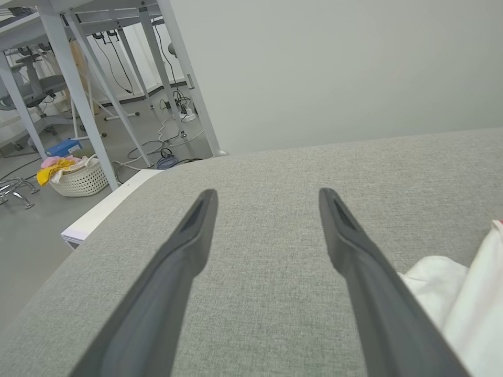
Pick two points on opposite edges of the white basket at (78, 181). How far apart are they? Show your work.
Actual span ≈ 12.3 cm
Edges: (76, 171), (82, 196)
Span in the image = √((82 − 76)² + (196 − 171)²) = 26 px
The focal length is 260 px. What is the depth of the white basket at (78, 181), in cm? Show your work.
Distance = focal length × actual span / span in the image = 260 × 12.3 / 26 = 123.0 cm
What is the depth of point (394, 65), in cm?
49.5
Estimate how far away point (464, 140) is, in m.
0.308
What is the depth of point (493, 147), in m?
0.278
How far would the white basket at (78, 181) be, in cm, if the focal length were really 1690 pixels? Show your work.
Distance = focal length × actual span / span in the image = 1690 × 12.3 / 26 = 799.5 cm
